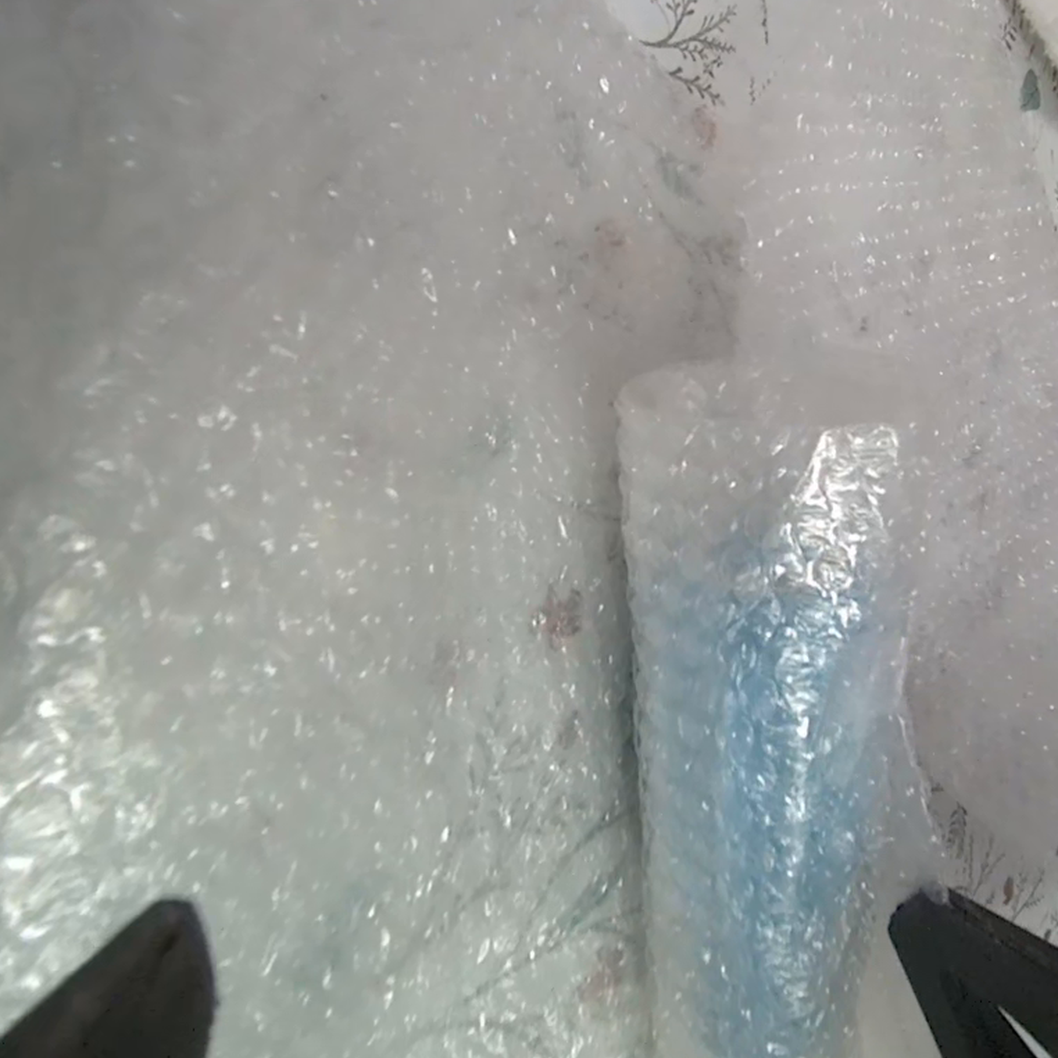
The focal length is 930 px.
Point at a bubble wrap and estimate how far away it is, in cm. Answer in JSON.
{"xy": [767, 464], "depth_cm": 21.4}
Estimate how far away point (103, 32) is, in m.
0.160
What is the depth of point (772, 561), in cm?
21.4
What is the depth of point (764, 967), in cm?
22.2
